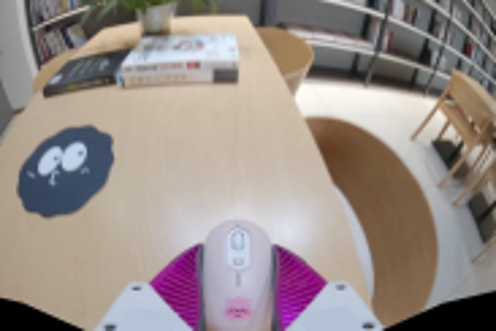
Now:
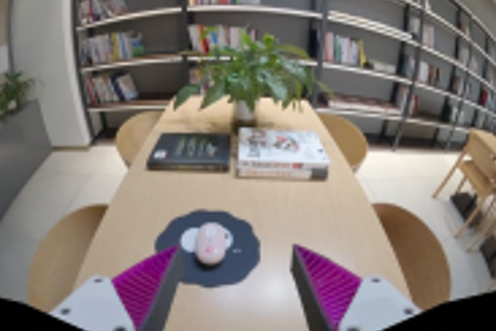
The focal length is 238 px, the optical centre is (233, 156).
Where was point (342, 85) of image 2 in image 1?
[304, 15]
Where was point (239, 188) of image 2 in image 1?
[119, 99]
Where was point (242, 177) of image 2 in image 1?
[127, 87]
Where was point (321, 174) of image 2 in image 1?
[229, 76]
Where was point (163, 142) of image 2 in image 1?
[65, 68]
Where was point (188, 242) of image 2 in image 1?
[45, 165]
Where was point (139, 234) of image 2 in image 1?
[13, 162]
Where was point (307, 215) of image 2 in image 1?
[193, 123]
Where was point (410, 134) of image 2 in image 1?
[385, 72]
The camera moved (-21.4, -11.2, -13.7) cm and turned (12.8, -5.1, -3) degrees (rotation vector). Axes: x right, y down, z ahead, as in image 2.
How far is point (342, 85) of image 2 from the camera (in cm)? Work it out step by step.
Same point in image 1: (304, 15)
Lens distortion: too large to triangulate
Depth ≈ 221.9 cm
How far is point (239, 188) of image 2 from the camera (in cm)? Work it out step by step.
Same point in image 1: (119, 99)
Lens distortion: too large to triangulate
Depth ≈ 63.2 cm
